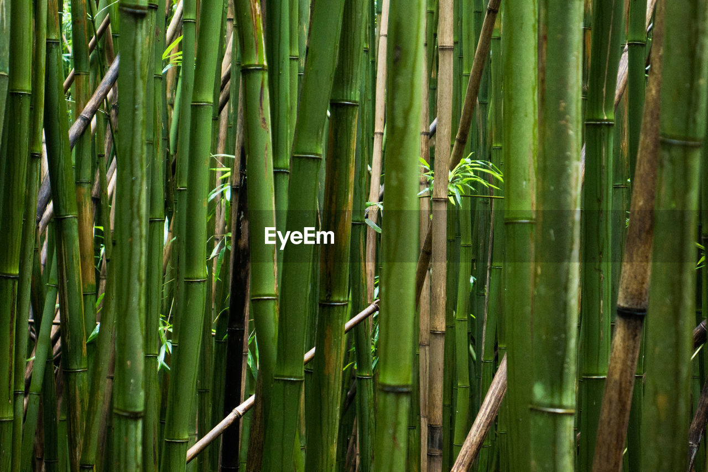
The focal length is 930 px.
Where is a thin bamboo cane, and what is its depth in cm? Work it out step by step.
Position in the image: (252, 398)
Edges: (187, 455), (378, 300)
Apparent size = √((378 - 187)² + (455 - 300)²) = 246 px
Physical size ≈ 65.0 cm
Depth = focal length × physical size / apparent size = 930 × 65.0 / 246 = 245.7 cm
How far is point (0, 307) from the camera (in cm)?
201.9
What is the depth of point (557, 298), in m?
1.435
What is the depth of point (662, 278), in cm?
145.2
